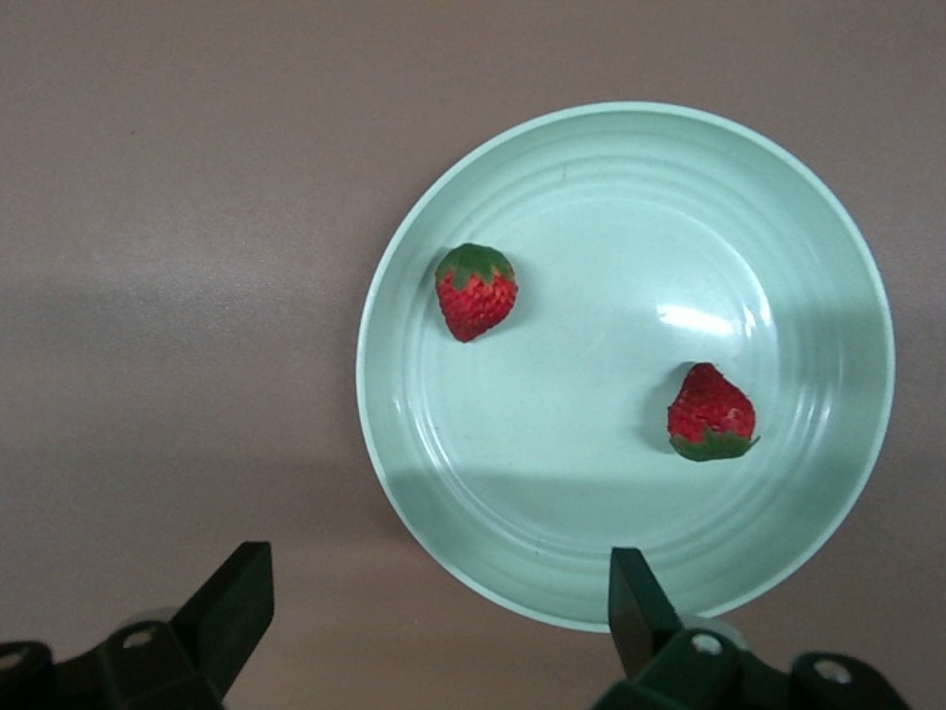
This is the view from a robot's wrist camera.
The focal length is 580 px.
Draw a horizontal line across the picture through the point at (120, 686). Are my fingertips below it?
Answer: no
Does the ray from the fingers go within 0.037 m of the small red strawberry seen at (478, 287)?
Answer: no
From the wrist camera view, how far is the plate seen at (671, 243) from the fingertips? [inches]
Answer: 6.0
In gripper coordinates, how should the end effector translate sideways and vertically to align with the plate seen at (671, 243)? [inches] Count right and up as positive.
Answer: [3.4, 4.1]
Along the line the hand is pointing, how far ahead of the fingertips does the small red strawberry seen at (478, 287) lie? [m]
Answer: 0.048
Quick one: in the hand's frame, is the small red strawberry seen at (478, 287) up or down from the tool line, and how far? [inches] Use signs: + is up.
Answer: 3.3
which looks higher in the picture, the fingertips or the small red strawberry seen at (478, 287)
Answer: the small red strawberry seen at (478, 287)
